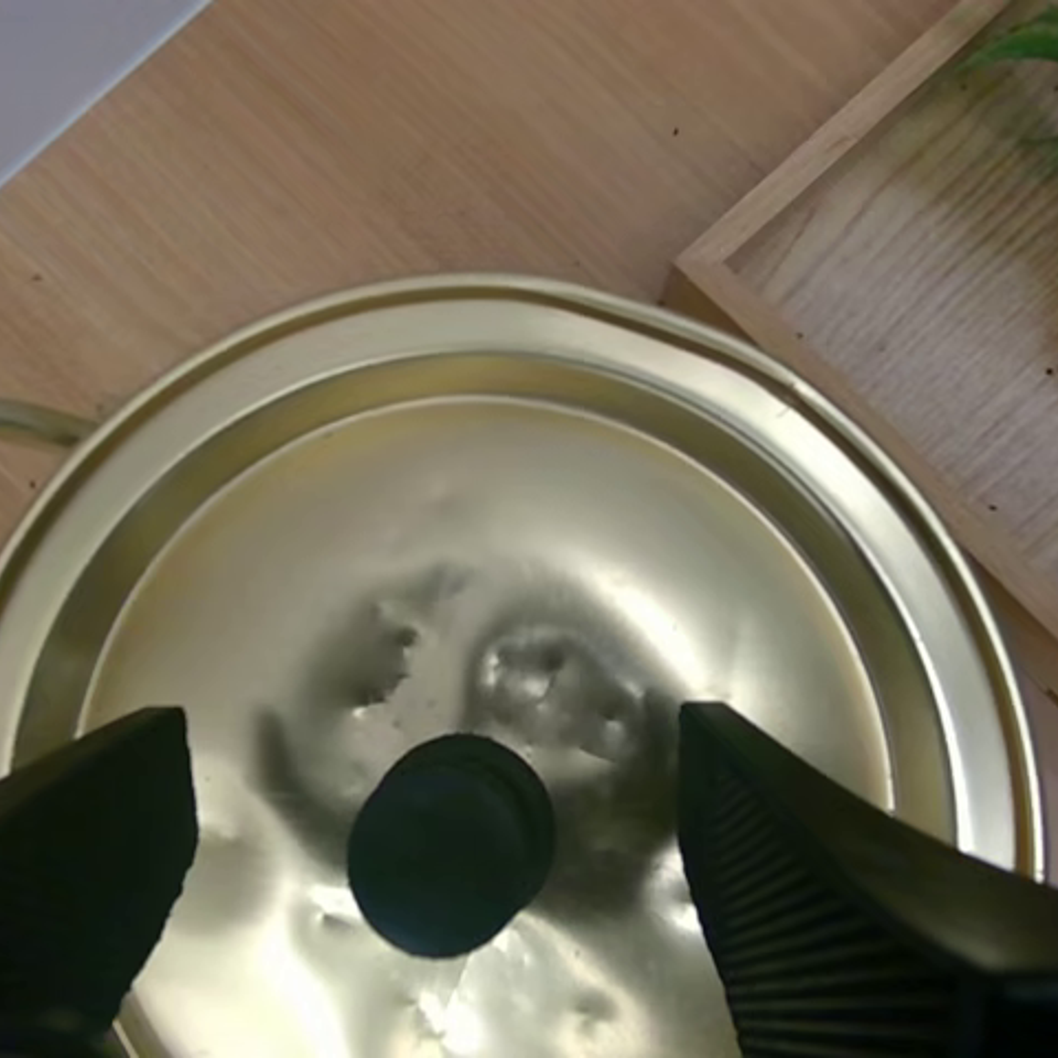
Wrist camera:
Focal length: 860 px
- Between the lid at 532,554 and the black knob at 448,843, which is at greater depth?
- the lid
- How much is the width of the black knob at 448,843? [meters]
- 0.031 meters
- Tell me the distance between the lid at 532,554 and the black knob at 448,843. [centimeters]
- 4.8 centimeters
